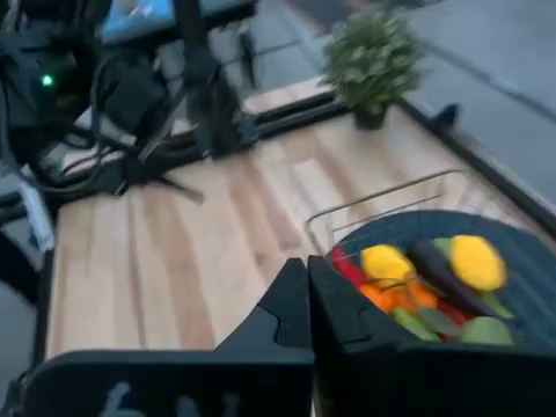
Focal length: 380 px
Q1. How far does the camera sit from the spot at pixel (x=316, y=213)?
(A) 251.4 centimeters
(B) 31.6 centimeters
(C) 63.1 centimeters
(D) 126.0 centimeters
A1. C

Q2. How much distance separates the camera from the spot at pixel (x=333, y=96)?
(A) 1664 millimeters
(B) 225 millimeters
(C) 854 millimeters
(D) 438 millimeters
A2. C

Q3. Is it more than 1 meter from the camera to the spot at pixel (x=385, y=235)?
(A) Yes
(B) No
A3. B

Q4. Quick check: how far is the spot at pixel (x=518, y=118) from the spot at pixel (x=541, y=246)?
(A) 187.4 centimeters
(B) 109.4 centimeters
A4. A

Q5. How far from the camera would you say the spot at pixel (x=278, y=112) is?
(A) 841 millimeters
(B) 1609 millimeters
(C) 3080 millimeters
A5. A

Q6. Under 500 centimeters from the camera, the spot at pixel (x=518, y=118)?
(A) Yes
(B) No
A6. A

